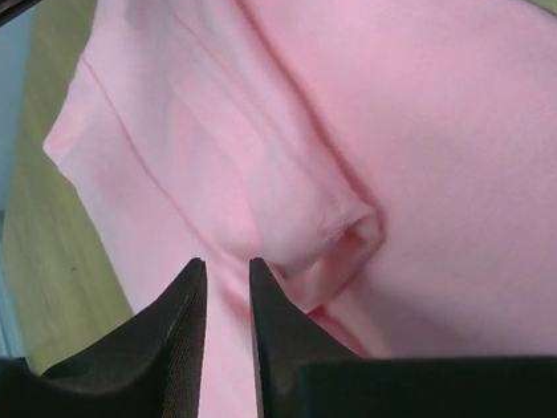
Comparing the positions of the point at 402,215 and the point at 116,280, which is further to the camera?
the point at 116,280

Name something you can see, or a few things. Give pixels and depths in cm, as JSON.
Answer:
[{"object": "shirt", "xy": [455, 118], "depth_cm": 12.8}]

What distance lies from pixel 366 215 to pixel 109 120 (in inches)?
7.34

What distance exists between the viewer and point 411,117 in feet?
0.448

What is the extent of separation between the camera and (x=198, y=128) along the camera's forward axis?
21.2cm

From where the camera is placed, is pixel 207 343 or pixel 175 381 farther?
pixel 207 343

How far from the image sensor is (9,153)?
53.3 cm

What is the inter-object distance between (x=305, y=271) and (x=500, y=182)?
66 millimetres

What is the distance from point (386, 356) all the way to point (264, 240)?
5.3 centimetres

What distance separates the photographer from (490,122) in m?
0.121

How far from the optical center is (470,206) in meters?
0.126

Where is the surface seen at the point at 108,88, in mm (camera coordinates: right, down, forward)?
(-95, -67, 284)

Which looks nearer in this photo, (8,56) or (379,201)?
(379,201)

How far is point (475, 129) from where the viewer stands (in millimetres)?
124

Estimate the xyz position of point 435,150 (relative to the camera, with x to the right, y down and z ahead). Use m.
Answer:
(0.039, -0.014, 0.132)

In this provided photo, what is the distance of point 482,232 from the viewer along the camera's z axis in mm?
124

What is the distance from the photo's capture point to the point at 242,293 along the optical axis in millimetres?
193

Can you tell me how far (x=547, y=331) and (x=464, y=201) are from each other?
0.033 metres
